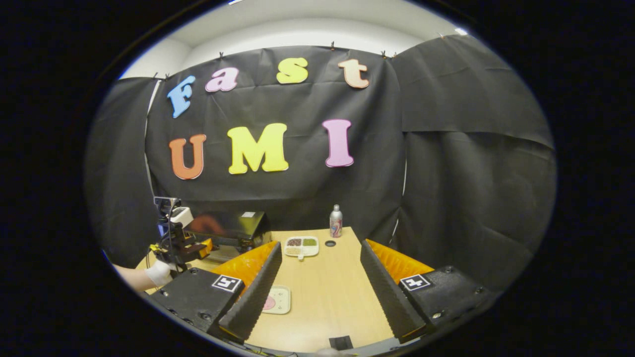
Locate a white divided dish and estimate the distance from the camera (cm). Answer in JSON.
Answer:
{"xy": [301, 246], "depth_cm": 67.5}

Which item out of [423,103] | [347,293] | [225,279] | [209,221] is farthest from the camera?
[423,103]

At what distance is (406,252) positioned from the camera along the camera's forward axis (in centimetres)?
89.0

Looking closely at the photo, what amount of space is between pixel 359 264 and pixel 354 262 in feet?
0.084

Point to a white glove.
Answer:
[159,272]

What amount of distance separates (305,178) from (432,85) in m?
0.978

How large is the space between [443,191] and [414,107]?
0.575 meters

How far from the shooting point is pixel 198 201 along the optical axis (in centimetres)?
82.3

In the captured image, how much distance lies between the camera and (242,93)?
0.737m

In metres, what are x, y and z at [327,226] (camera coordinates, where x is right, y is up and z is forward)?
(0.059, -0.318, 0.973)

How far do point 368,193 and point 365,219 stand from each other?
0.679 ft

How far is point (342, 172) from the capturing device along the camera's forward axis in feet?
2.974

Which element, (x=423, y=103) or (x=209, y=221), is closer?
(x=209, y=221)

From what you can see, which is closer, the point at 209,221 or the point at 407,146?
the point at 209,221

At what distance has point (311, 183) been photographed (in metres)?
0.902

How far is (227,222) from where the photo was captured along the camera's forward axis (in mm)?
565

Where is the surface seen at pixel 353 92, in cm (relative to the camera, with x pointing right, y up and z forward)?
(21.6, 62.8, 81.9)

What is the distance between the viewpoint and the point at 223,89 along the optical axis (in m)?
0.674

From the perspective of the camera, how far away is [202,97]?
667mm
